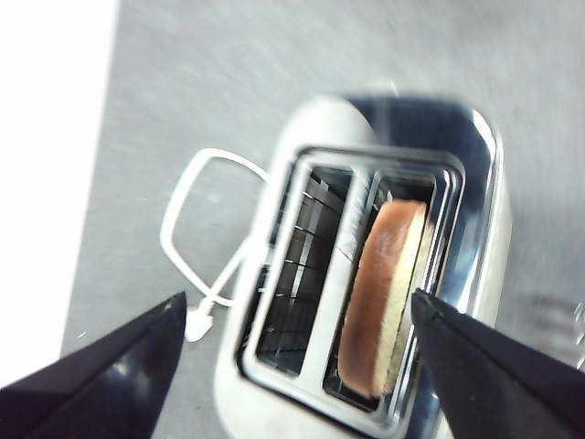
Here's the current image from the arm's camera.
| the bread horizontal side vs hand | right |
| the toaster L-R distance from jaws (metres) | left: 0.017 |
| jaw tips to the toaster forward along the approach axis (metres) | 0.154 |
